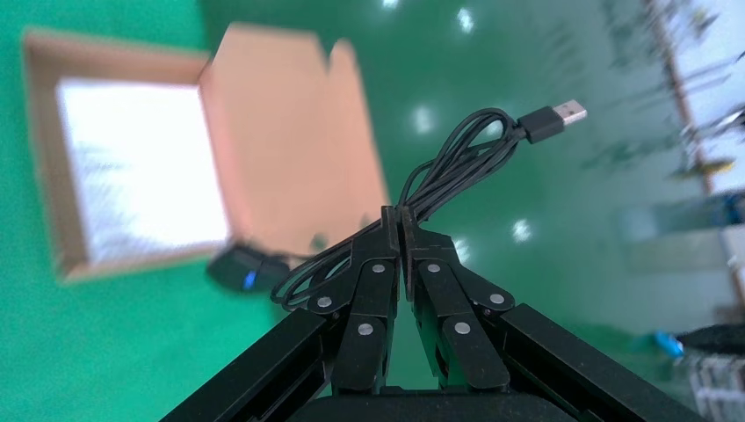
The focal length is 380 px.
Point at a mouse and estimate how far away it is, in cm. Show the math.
Position in the image: (246, 268)
Opposite edges: (240, 292), (254, 248)
Size in pixels = √((254 - 240)² + (292 - 248)²) = 46 px
Actual size ≈ 6.0 cm
Depth = focal length · actual size / size in pixels = 380 · 6.0 / 46 = 49.6 cm
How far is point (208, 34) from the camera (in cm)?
55.3
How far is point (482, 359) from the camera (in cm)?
7.9
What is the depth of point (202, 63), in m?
0.482
